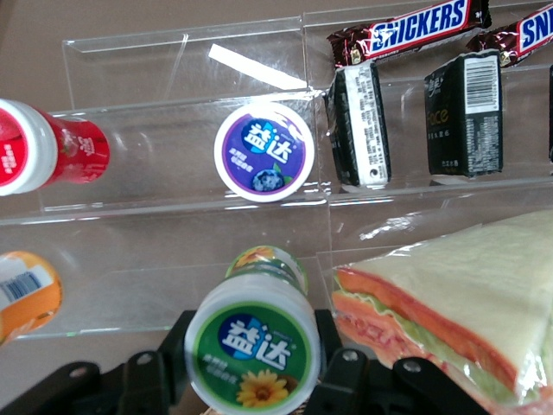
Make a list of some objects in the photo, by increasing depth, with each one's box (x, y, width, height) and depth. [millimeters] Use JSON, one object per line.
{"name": "wrapped sandwich", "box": [333, 210, 220, 204], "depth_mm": 130}
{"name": "orange bottle", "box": [0, 251, 63, 94], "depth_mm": 189}
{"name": "black gum package", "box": [327, 61, 64, 126], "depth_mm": 203}
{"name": "black gum package", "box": [424, 50, 79, 127], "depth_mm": 204}
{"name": "Snickers bar", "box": [327, 0, 165, 67], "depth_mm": 283}
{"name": "Snickers bar", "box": [467, 4, 86, 63], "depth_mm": 287}
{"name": "clear plastic tray", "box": [0, 2, 553, 334], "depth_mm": 356}

